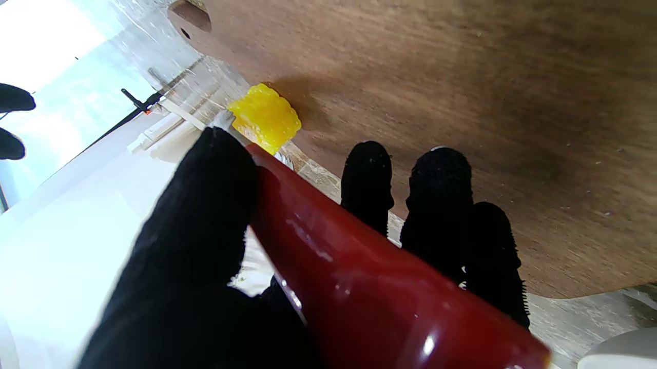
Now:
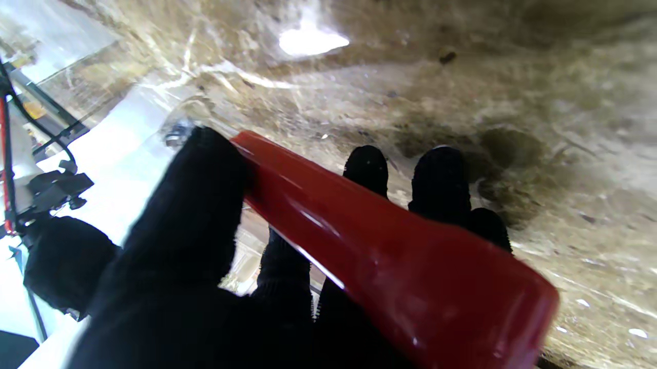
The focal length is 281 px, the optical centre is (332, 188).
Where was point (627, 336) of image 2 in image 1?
out of view
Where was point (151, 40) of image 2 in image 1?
out of view
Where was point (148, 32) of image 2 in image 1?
out of view
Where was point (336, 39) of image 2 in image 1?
out of view
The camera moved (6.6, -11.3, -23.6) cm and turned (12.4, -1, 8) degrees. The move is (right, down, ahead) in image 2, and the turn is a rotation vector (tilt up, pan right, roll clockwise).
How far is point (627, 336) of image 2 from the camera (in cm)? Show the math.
In image 1: out of view, so can't triangulate
Estimated depth ≈ 13.0 cm
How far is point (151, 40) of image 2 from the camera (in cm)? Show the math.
In image 1: out of view, so can't triangulate
Estimated depth ≈ 16.4 cm
